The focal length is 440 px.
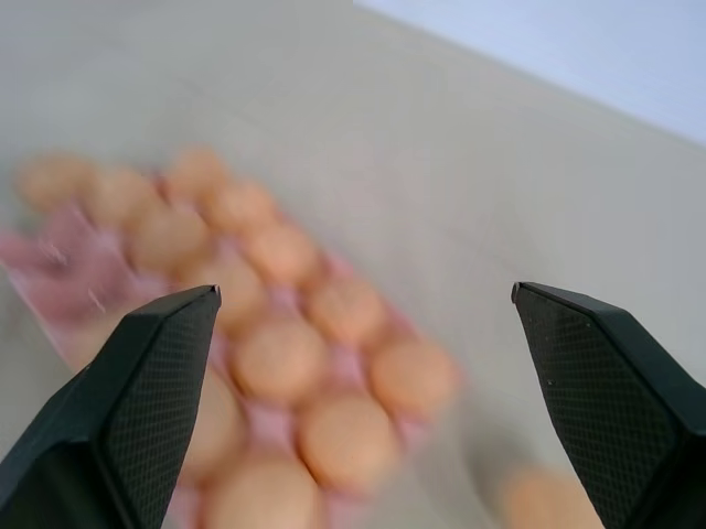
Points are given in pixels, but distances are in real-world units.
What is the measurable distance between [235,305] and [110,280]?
6.9cm

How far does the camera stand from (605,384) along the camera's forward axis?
67mm

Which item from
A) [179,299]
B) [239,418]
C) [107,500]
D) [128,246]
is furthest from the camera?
[128,246]

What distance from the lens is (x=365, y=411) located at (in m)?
0.190

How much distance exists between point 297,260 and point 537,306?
6.57 inches

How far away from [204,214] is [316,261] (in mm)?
78

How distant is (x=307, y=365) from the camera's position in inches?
7.85

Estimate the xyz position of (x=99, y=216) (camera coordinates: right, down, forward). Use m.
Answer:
(-0.143, -0.028, 0.251)

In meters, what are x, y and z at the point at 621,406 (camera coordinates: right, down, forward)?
(0.041, 0.021, 0.064)

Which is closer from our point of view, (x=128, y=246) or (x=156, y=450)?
(x=156, y=450)

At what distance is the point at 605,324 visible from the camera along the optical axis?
0.070 meters

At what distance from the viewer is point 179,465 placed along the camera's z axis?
0.254 ft

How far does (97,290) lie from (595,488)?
0.228m

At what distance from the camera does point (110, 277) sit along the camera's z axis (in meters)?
0.228

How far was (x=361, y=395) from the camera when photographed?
0.200 m

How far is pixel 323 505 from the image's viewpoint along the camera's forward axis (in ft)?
0.536

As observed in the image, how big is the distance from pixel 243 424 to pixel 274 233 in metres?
0.116

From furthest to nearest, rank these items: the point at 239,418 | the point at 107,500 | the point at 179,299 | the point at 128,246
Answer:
the point at 128,246 > the point at 239,418 > the point at 179,299 > the point at 107,500

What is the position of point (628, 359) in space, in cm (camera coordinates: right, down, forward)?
(4.2, 1.4, 6.4)

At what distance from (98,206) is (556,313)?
0.838 ft

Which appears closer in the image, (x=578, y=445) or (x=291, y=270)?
(x=578, y=445)

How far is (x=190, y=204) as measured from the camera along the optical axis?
0.275 m

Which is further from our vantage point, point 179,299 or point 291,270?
point 291,270
